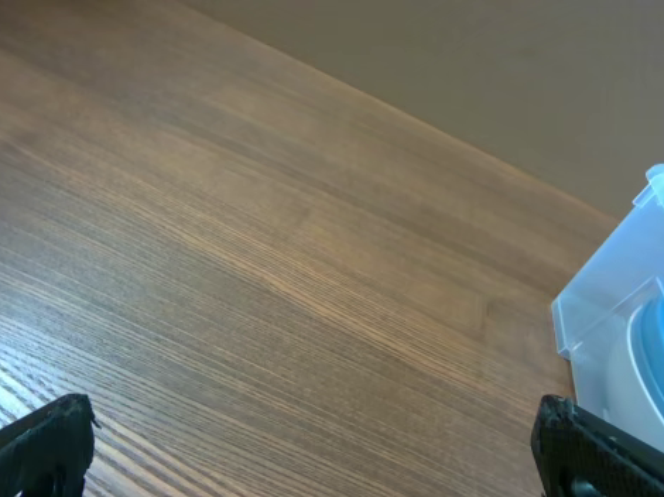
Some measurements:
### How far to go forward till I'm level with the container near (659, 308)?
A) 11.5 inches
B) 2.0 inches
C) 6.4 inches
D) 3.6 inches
C

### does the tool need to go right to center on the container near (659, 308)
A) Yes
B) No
A

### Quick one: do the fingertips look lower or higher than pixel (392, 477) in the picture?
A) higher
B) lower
A

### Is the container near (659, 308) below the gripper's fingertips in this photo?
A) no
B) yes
A

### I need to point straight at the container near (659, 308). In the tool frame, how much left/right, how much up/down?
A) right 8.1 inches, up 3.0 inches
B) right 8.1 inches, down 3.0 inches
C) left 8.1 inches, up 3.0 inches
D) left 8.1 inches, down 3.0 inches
B

